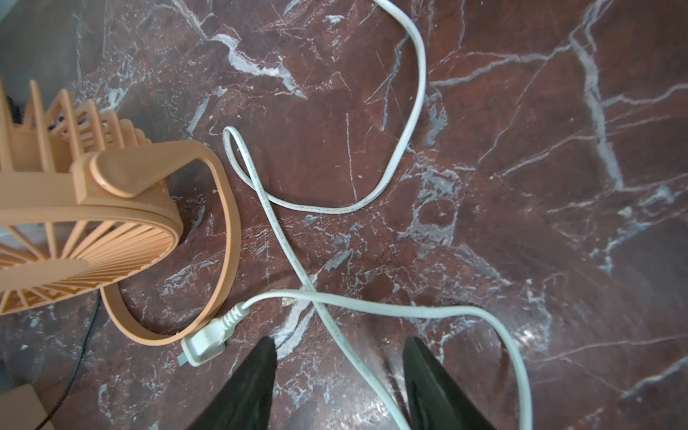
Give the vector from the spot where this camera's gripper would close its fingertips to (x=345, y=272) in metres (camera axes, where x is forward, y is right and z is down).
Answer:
(0.061, 0.004, -0.014)

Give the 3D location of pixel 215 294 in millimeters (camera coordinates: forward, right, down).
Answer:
(169, -86, 54)

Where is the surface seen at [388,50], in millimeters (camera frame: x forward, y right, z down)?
(165, 34, -102)

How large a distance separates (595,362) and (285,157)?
0.205m

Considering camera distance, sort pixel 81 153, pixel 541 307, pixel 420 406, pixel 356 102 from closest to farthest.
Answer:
pixel 420 406 < pixel 81 153 < pixel 541 307 < pixel 356 102

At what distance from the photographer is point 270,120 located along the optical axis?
18.6 cm

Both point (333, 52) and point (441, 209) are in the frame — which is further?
point (333, 52)

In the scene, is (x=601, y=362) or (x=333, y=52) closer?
(x=601, y=362)

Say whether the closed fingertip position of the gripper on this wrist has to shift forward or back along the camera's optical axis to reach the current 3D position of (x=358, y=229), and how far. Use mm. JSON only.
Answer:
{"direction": "forward", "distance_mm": 62}

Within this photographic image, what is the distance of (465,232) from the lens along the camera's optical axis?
139mm

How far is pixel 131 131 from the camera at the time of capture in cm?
13.8

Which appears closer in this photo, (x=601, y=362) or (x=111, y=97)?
(x=601, y=362)

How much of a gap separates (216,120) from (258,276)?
0.126 m

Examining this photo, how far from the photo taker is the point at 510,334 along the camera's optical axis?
128 millimetres

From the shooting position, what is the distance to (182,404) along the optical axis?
182 millimetres

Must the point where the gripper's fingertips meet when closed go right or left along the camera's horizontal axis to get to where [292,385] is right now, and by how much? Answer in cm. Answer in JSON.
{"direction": "left", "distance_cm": 3.1}

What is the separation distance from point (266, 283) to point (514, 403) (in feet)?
0.512

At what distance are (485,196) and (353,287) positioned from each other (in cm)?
9.3

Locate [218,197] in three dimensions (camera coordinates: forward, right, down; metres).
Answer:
(0.193, -0.095, -0.011)

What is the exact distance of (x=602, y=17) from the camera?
13.1 cm

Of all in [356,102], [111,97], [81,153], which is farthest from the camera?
[111,97]

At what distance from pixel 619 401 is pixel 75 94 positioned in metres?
0.491

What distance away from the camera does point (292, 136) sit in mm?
179

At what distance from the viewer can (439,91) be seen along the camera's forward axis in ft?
0.498

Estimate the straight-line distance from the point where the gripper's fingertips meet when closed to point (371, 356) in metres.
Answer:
0.063

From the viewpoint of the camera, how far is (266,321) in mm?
169

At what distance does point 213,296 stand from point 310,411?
0.095m
